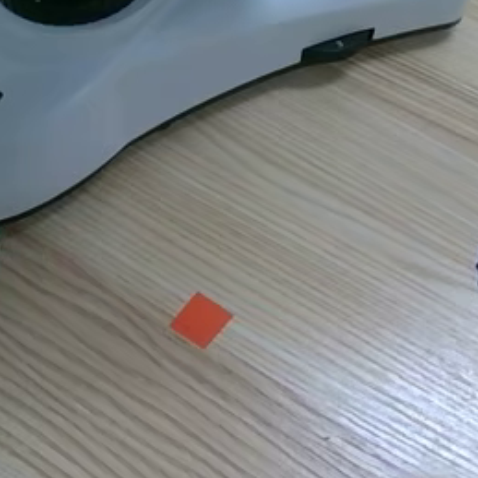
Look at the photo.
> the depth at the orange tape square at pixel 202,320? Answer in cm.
30.7
